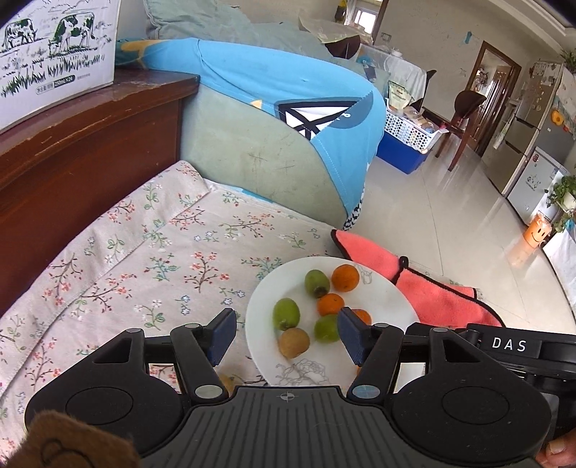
Which would the camera see as farther away: the floral cloth @ 187,247 or the green fruit @ 287,312?
(A) the floral cloth (B) the green fruit
A
Any idea how wide the green fruit @ 287,312 is?
(A) 2.7 centimeters (B) 0.8 centimeters (C) 4.7 centimeters (D) 1.5 centimeters
A
Which object has the greater depth, the white plate or the pink cloth @ 439,304?
(A) the white plate (B) the pink cloth
B
